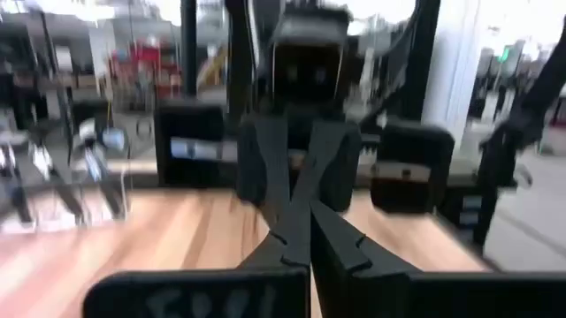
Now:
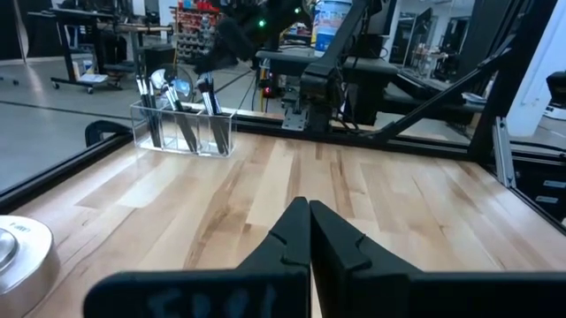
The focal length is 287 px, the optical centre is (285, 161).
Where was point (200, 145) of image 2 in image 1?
[88, 214]
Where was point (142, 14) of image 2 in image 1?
[69, 69]
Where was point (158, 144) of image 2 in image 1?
[32, 222]
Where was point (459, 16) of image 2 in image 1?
[381, 53]
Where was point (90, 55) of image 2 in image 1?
[4, 114]
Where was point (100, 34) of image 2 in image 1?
[18, 90]
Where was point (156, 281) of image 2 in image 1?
on the gripper
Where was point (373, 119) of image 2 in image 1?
hidden
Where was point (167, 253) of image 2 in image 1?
out of view
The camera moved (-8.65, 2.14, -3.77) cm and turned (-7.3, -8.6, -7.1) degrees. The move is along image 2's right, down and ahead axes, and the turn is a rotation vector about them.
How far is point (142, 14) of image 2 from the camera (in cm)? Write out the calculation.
Match in image 1: (69, 69)
Lens distortion: small
Corrected for the turn = (69, 69) rotated by (7.3, 8.6, 7.1) degrees = (135, 15)
Disparity in x = 135 - 142 = -7 px, too small to triangulate
Depth ≈ 393.4 cm
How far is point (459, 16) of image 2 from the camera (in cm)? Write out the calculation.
Match in image 1: (381, 53)
Lens distortion: small
Corrected for the turn = (381, 53) rotated by (7.3, 8.6, 7.1) degrees = (457, 17)
Disparity in x = 457 - 459 = -2 px, too small to triangulate
Depth ≈ 370.9 cm
